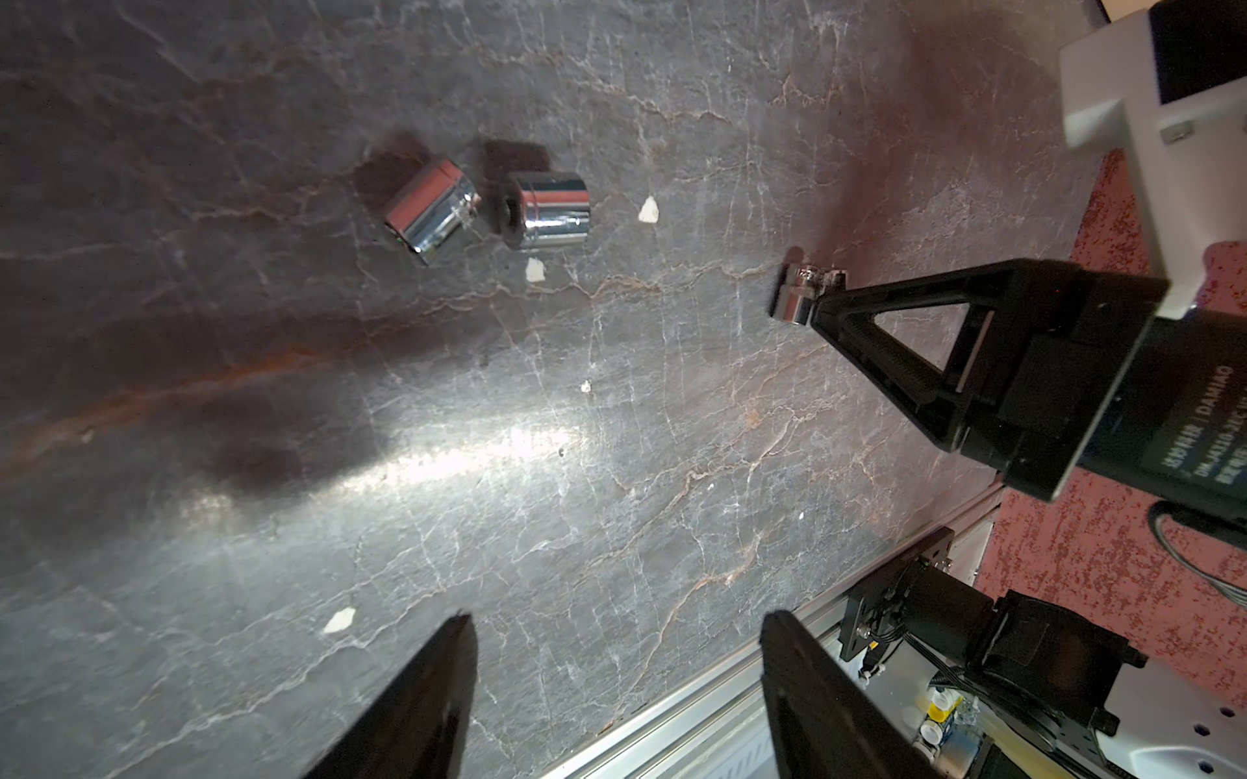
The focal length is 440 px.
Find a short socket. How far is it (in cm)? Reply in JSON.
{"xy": [435, 204], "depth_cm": 10.5}
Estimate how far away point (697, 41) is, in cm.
15.1
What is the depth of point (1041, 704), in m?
0.30
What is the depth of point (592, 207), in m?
0.14
